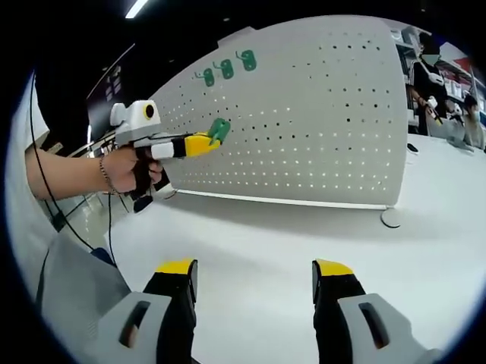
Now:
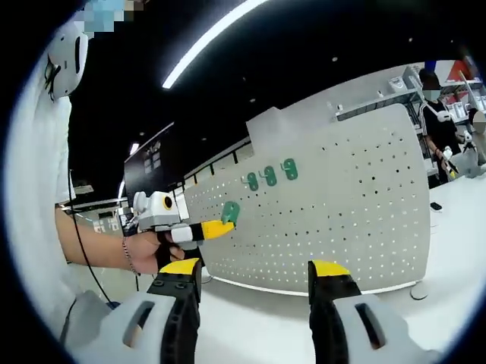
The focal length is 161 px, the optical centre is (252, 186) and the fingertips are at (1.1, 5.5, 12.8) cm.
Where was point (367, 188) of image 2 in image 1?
[337, 99]
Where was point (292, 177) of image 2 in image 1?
[250, 68]
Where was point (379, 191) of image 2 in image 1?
[350, 105]
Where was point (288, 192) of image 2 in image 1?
[245, 85]
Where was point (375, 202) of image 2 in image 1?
[345, 115]
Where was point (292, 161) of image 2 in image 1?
[251, 52]
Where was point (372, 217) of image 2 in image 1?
[340, 131]
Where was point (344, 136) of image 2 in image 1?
[313, 32]
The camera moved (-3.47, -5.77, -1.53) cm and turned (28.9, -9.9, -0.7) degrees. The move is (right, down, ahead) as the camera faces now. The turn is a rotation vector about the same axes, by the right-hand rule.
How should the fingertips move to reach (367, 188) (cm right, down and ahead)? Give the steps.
Same point in image 1: (337, 99)
Lens distortion: too large to triangulate
Estimated depth ~ 23.5 cm
Right of the camera ~ 20.6 cm
Down from the camera ~ 0.4 cm
From the fingertips = (right, down, depth) - fingertips = (20.6, 0.4, 23.5) - (1.1, 5.5, 12.8) = (19.5, -5.1, 10.7) cm
Is that point where the fingertips would close? no
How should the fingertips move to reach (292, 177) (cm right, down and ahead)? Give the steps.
Same point in image 1: (250, 68)
Lens distortion: too large to triangulate
Estimated depth ~ 32.4 cm
Right of the camera ~ 8.4 cm
Down from the camera ~ -1.9 cm
From the fingertips = (right, down, depth) - fingertips = (8.4, -1.9, 32.4) - (1.1, 5.5, 12.8) = (7.3, -7.4, 19.6) cm
Is that point where the fingertips would close? no
